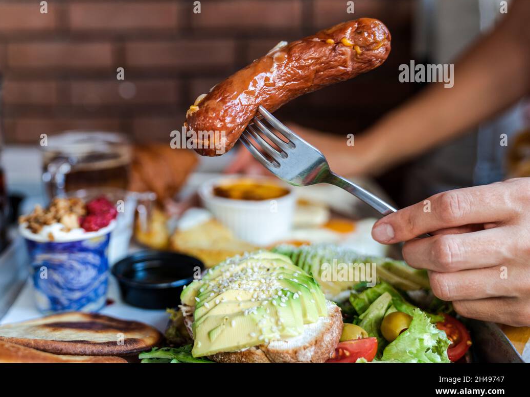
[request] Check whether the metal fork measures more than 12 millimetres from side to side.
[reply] yes
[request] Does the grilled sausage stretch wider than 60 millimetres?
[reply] no
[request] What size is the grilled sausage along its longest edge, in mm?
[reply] 125
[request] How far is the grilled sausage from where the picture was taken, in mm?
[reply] 442
